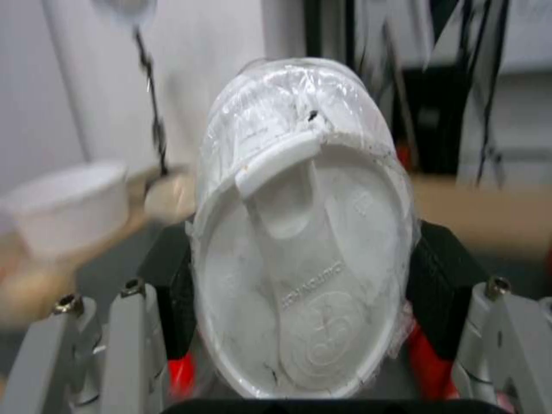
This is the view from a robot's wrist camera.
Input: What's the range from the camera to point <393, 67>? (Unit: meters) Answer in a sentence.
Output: From the viewpoint of this photo, point <393, 67> is 2.378 m away.
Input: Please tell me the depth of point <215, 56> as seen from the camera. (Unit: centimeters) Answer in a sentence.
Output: Point <215, 56> appears at a camera distance of 81.2 cm.
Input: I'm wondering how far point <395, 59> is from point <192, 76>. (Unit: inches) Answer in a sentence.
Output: A straight line from point <192, 76> to point <395, 59> would be 80.9 in long.
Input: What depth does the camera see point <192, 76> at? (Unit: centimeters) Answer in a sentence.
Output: Point <192, 76> appears at a camera distance of 86.9 cm.
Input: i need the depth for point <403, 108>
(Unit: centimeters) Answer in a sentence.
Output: Relative to the camera, point <403, 108> sits at a depth of 241.3 cm.
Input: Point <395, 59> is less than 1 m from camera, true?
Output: no
